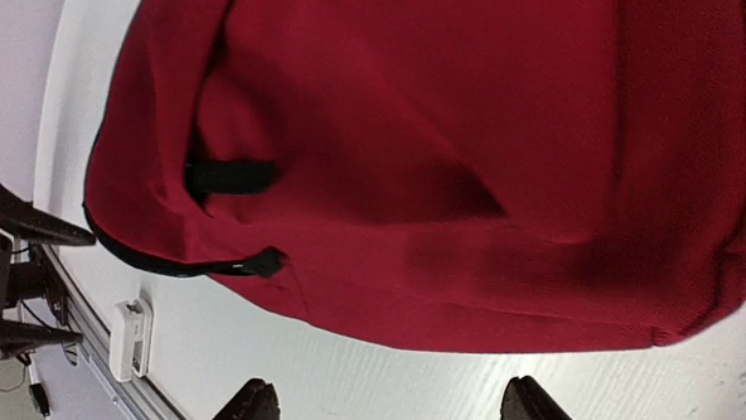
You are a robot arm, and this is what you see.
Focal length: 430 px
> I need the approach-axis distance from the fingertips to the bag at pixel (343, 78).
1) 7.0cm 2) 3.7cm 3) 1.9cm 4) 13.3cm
1) 7.0cm
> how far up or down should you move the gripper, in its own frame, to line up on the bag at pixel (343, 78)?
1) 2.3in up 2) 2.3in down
1) 2.3in up
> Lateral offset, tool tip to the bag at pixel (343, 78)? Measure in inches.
0.7in to the left
